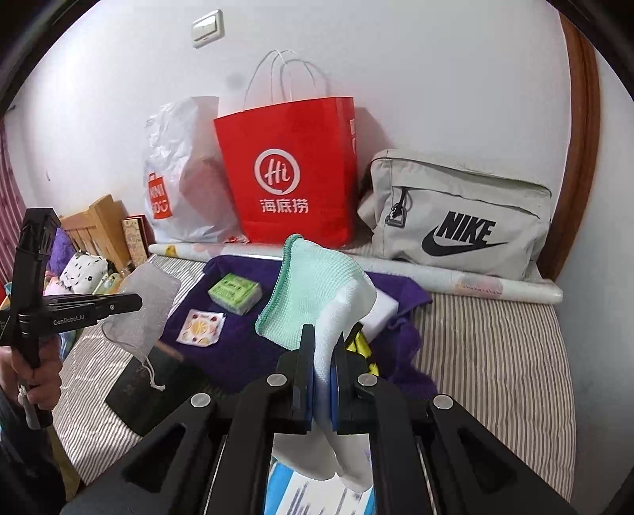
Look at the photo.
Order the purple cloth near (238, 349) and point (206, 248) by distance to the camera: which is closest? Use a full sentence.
Comparing the purple cloth near (238, 349) and point (206, 248), the smaller distance from the camera belongs to the purple cloth near (238, 349).

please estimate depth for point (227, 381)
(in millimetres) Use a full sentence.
The estimated depth of point (227, 381) from the camera is 262 mm.

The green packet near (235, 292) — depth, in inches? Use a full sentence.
The z-distance from the camera to the green packet near (235, 292) is 13.8 in.

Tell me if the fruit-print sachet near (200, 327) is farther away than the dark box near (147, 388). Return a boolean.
true

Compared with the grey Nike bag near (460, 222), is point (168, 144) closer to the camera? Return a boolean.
false

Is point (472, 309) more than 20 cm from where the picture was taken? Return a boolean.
true

